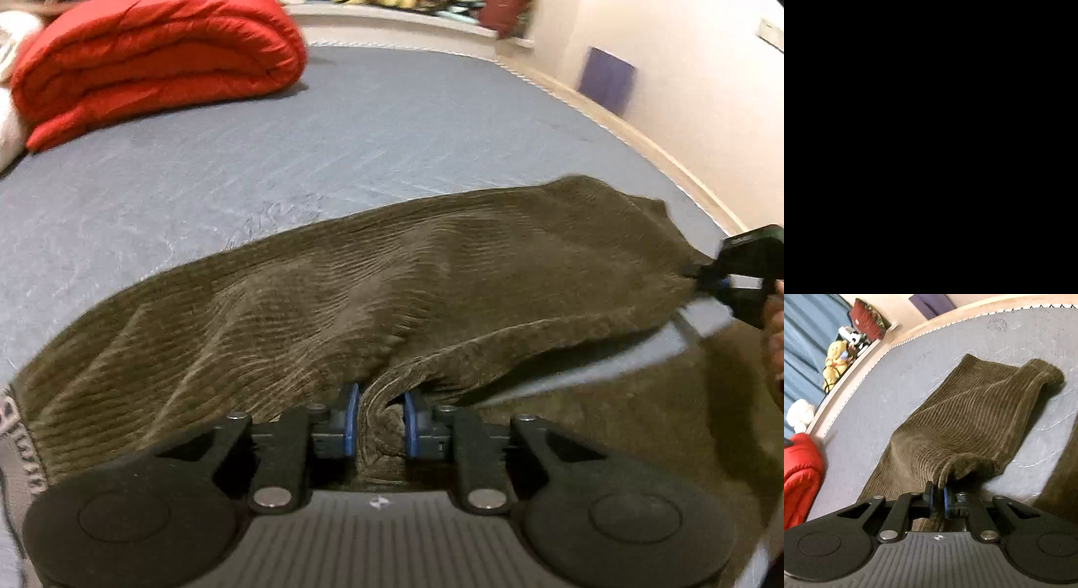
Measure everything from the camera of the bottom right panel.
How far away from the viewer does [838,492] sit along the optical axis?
495 millimetres

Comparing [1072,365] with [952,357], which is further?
[952,357]

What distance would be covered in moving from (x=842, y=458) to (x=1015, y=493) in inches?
24.66

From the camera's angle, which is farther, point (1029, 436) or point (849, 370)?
point (849, 370)

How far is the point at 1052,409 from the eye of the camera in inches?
7.48

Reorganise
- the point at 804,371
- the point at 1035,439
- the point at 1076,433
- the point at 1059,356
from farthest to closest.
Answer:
the point at 804,371 > the point at 1059,356 > the point at 1035,439 > the point at 1076,433

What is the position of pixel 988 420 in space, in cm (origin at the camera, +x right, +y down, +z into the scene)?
(6.8, -2.5, 19.4)

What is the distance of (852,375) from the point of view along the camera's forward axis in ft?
3.574

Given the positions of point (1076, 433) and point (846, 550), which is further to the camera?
point (1076, 433)

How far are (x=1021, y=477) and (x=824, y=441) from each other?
1.202 metres

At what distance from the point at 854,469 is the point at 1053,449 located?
506 millimetres

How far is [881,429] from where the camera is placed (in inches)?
19.33

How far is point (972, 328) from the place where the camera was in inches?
18.97

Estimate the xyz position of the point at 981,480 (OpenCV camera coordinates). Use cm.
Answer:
(5.7, 4.5, 18.5)

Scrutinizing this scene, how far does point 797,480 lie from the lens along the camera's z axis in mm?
548

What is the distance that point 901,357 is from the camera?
792mm

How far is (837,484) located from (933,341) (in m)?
0.685

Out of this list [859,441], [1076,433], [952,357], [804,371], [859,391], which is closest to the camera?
[1076,433]

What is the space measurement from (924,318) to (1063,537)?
149.9cm

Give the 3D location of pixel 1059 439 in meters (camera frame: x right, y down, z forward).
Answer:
(0.158, -0.003, 0.167)

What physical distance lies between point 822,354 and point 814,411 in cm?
75.7

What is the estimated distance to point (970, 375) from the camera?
0.290 metres

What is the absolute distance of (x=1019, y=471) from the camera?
0.185 metres
